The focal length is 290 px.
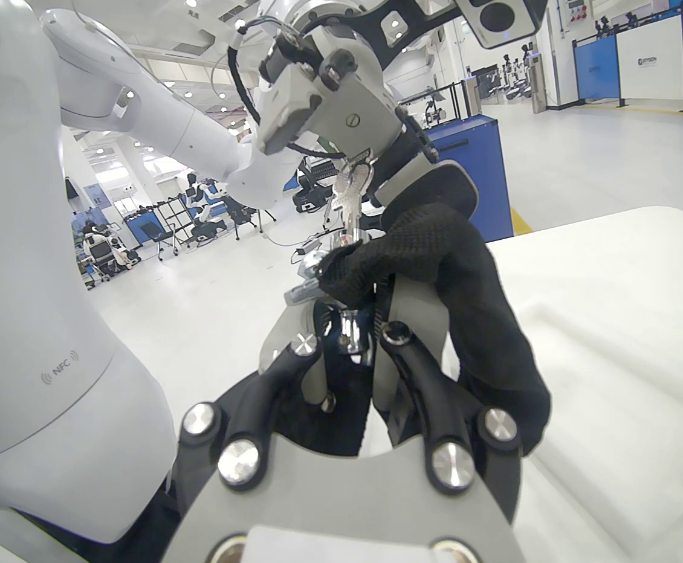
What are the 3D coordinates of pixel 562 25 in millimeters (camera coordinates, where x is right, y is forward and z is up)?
(3482, 4066, 4021)

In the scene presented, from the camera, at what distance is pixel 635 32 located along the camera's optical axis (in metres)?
3.096

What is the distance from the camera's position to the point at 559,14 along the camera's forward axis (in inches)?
157.74

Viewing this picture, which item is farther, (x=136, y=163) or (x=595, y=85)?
(x=136, y=163)

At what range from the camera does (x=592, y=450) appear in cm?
26.2

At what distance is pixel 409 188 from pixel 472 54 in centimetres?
707.3

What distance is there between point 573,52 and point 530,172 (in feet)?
11.573

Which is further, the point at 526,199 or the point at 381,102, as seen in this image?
the point at 526,199

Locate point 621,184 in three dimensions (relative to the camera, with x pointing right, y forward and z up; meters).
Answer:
(2.045, 1.988, 0.703)

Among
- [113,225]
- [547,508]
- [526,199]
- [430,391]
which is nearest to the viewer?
[430,391]

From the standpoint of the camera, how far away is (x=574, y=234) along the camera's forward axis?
0.568 metres

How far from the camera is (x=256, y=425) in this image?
2.68 inches

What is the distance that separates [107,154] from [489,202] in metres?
6.787

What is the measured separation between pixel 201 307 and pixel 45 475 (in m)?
2.762

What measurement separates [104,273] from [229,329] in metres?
4.120

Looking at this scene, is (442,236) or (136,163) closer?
(442,236)

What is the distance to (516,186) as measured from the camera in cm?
257.3

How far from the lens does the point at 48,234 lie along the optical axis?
270 mm

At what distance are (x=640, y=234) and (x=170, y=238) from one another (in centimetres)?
601.9

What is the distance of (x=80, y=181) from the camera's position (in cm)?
468.2

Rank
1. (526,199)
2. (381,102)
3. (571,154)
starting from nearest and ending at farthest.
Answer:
(381,102)
(526,199)
(571,154)

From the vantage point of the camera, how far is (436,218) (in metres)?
0.085

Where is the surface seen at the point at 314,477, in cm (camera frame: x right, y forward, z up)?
(-0.5, 6.0, -4.0)
